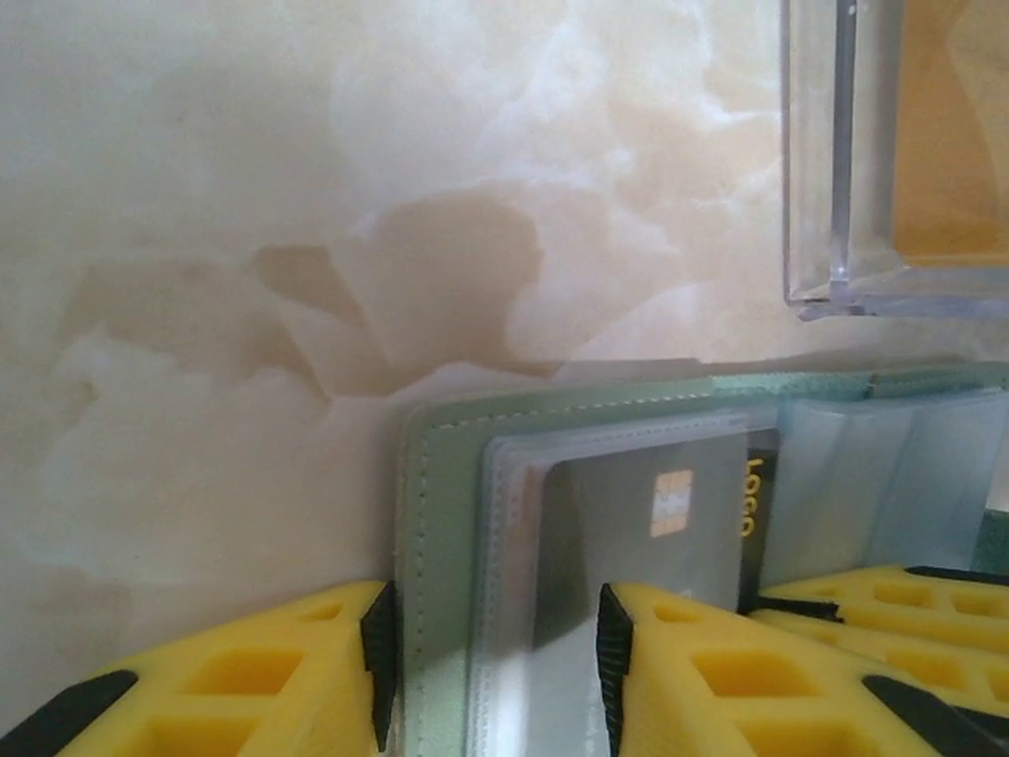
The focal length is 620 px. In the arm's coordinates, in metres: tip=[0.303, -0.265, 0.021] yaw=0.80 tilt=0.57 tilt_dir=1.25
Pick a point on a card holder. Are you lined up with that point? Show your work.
Card holder: pixel (415, 536)
Spot straight below the gripper: (499, 610)
Gap right in the picture ~ -0.013 m
Gap up in the picture ~ 0.014 m
Picture right, in the arm's axes = (cos(yaw), sin(yaw)) = (cos(0.80), sin(0.80)) = (0.697, 0.717)
Picture up, in the arm's axes = (-sin(yaw), cos(yaw)) = (-0.717, 0.697)
Move = gap right * picture right + gap up * picture up = -0.013 * (0.697, 0.717) + 0.014 * (-0.717, 0.697) = (-0.019, 0.000) m
Target = tip + move = (0.303, -0.265) + (-0.019, 0.000) = (0.284, -0.265) m
Distance to move = sqrt((-0.019)**2 + 0.000**2) = 0.019 m
Lined up (within 0.02 m)? 0.019 < 0.02, so yes
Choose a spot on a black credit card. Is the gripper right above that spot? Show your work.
Black credit card: pixel (648, 529)
Spot straight below the gripper: (499, 610)
Gap right in the picture ~ 0.026 m
Gap up in the picture ~ 0.008 m
Picture right, in the arm's axes = (cos(yaw), sin(yaw)) = (cos(0.80), sin(0.80)) = (0.697, 0.717)
Picture up, in the arm's axes = (-sin(yaw), cos(yaw)) = (-0.717, 0.697)
Move = gap right * picture right + gap up * picture up = 0.026 * (0.697, 0.717) + 0.008 * (-0.717, 0.697) = (0.012, 0.024) m
Target = tip + move = (0.303, -0.265) + (0.012, 0.024) = (0.315, -0.241) m
Distance to move = sqrt(0.012**2 + 0.024**2) = 0.027 m
Lined up (within 0.02 m)? 0.027 >= 0.02, so no
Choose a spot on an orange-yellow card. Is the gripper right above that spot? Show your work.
Orange-yellow card: pixel (954, 126)
Spot straight below the gripper: (499, 610)
Gap right in the picture ~ 0.085 m
Gap up in the picture ~ 0.074 m
Picture right, in the arm's axes = (cos(yaw), sin(yaw)) = (cos(0.80), sin(0.80)) = (0.697, 0.717)
Picture up, in the arm's axes = (-sin(yaw), cos(yaw)) = (-0.717, 0.697)
Move = gap right * picture right + gap up * picture up = 0.085 * (0.697, 0.717) + 0.074 * (-0.717, 0.697) = (0.006, 0.113) m
Target = tip + move = (0.303, -0.265) + (0.006, 0.113) = (0.309, -0.152) m
Distance to move = sqrt(0.006**2 + 0.113**2) = 0.113 m
Lined up (within 0.02 m)? 0.113 >= 0.02, so no
